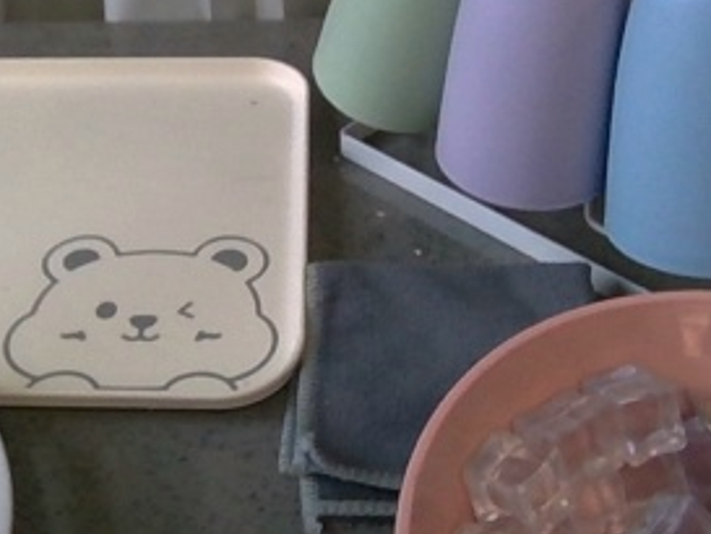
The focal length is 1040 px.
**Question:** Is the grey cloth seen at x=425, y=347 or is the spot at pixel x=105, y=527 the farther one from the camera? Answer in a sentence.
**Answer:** It would be the grey cloth seen at x=425, y=347.

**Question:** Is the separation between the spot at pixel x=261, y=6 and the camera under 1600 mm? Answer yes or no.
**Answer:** Yes

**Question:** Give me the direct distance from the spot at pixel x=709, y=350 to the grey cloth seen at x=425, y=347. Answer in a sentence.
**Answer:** It comes to 124 mm.

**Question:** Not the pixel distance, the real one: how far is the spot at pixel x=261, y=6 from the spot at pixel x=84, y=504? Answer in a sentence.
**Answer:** The distance is about 395 mm.

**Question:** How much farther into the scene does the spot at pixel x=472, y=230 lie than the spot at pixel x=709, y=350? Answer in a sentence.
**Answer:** I'd say 172 mm.

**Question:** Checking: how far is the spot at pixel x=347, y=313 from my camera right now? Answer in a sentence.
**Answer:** It's about 436 mm away.

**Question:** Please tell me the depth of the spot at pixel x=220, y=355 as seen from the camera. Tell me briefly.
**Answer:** Close to 429 mm.

